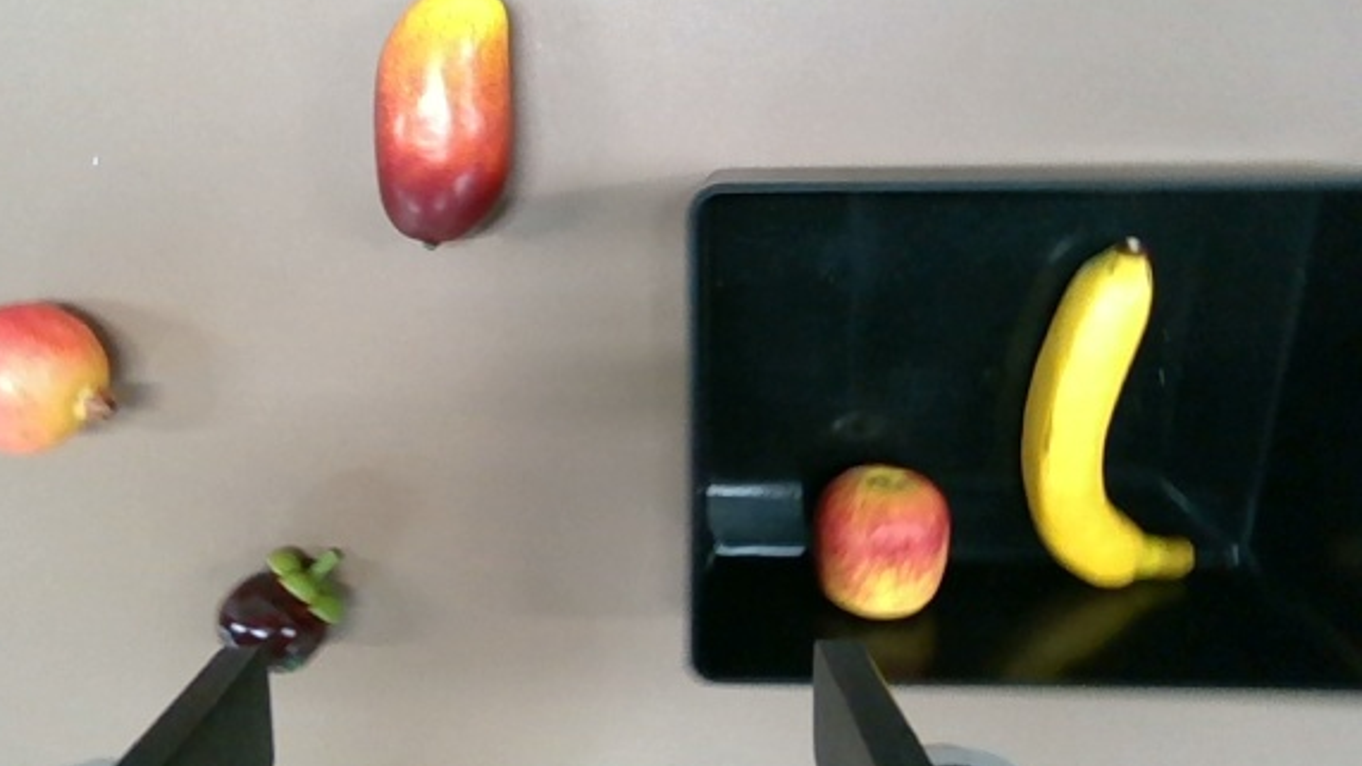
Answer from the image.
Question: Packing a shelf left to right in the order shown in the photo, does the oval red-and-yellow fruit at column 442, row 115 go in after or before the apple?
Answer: before

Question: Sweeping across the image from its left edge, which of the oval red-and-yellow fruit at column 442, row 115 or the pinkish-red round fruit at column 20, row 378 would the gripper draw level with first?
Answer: the pinkish-red round fruit

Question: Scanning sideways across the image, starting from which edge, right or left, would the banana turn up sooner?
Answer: right

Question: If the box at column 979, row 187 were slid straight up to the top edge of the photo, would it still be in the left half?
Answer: no

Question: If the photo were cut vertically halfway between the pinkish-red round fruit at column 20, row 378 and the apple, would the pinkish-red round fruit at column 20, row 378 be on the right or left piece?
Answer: left

